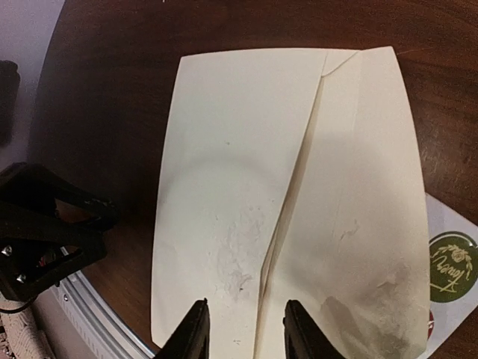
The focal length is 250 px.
[request] For a person facing the camera, which one is on their left, the envelope at pixel (224, 187) or the small white sticker card at pixel (448, 299)?
(A) the envelope
(B) the small white sticker card
[reply] B
[request] If a sheet were pulled sideways across the picture so it covered the envelope at pixel (224, 187) before the small white sticker card at pixel (448, 299), which side would it come from, right or left?
(A) left
(B) right
[reply] A
[request] Which side of the photo, bottom or top, should a crop start from so that the envelope at pixel (224, 187) disappears before the small white sticker card at pixel (448, 299)?
(A) top
(B) bottom
[reply] A
[request] If the envelope at pixel (224, 187) gets picked up only if it is not farther from the camera than the green round sticker at pixel (452, 267), does the envelope at pixel (224, 187) get picked up?
(A) yes
(B) no
[reply] B
[request] Does the green round sticker at pixel (452, 267) fall inside the right half of the frame?
(A) no
(B) yes
[reply] B
[request] With a left-right mirroring error, which side of the gripper would the green round sticker at pixel (452, 267) show up on in the camera image, right or left?
(A) right
(B) left
[reply] B
